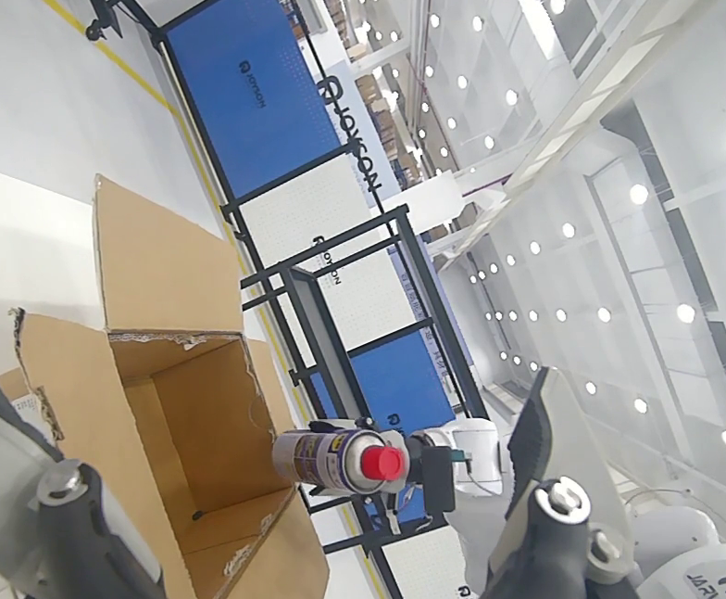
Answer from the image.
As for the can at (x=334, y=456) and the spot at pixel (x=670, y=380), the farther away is the spot at pixel (x=670, y=380).
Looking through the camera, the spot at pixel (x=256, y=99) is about 3.47 metres away.
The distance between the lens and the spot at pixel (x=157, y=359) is 0.51 metres.
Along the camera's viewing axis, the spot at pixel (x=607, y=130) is 5.10 metres out.
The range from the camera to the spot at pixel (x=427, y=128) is 6.19 metres.
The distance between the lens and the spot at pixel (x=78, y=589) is 0.06 metres.
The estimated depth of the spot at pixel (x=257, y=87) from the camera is 3.47 metres.
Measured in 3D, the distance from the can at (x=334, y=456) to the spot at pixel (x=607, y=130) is 5.69 metres.
